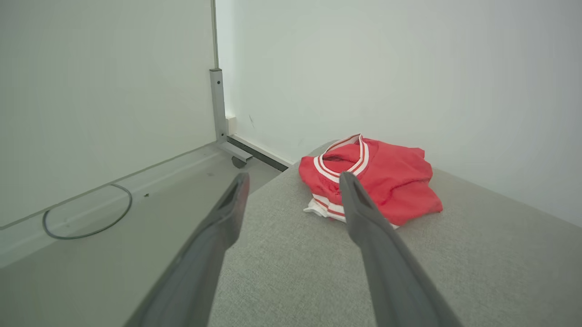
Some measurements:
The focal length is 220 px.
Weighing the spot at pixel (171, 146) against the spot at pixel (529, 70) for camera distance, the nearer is the spot at pixel (529, 70).
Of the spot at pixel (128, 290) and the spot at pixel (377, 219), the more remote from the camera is the spot at pixel (128, 290).
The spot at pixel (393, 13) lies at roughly 526 millimeters from the camera.
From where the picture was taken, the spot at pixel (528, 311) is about 211 millimeters away.
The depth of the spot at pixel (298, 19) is 665 millimeters.
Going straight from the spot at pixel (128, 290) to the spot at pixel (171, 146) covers 493 millimeters.
